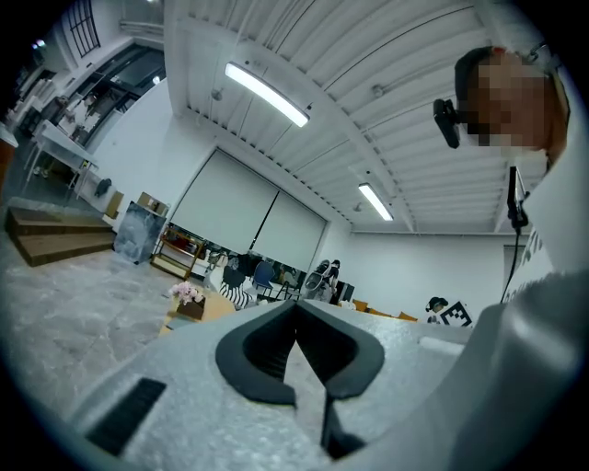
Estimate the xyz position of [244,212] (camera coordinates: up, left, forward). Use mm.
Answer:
(419, 1127, 2976)

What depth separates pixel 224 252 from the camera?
2.728 meters

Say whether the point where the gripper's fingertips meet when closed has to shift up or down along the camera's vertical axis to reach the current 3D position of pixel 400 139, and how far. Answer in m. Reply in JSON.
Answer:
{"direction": "up", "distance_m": 1.264}

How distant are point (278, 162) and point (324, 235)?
237.2 cm

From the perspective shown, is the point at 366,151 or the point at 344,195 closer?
the point at 366,151

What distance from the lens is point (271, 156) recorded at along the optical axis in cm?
285.1

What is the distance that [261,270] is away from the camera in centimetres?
292.9

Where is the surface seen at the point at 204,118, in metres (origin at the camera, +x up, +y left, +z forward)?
(2.400, 1.914, 2.144)

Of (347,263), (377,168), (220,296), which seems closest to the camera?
(220,296)

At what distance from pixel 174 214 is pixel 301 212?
2.991 meters

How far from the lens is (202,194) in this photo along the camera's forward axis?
250.1 cm

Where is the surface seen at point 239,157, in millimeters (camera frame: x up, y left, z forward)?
(1610, 1210, 2726)

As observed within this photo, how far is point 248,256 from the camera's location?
3028 mm

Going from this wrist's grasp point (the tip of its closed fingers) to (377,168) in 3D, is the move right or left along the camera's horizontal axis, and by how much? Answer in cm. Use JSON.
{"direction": "right", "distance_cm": 124.5}

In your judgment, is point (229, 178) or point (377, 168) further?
point (229, 178)

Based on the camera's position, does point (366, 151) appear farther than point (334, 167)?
No

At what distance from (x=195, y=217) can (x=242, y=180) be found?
1293mm

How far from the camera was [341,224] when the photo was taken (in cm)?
426.6

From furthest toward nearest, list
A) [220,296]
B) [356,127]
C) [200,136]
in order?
1. [200,136]
2. [356,127]
3. [220,296]

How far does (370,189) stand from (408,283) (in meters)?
2.500

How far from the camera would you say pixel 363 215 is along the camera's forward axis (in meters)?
3.616

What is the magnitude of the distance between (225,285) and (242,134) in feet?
9.701

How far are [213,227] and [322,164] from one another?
8.330ft

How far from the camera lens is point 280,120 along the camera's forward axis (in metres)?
1.884

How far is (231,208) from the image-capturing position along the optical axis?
2825 mm

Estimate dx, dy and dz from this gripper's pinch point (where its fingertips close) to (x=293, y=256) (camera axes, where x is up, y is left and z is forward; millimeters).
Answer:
(-625, 53, 3524)

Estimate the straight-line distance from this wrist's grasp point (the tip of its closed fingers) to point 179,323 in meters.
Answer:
0.878
